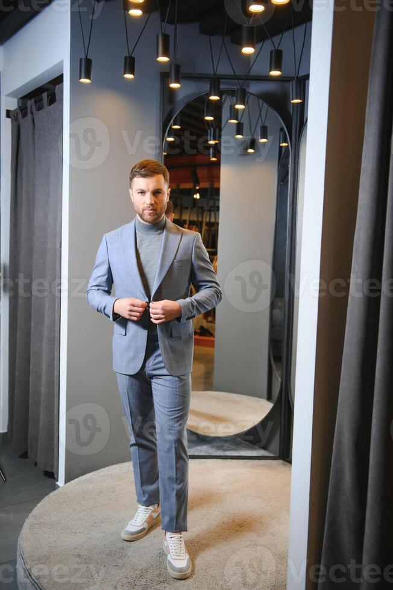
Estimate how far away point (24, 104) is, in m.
3.107
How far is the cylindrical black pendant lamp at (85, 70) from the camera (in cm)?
249.4
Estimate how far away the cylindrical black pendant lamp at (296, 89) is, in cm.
281.1
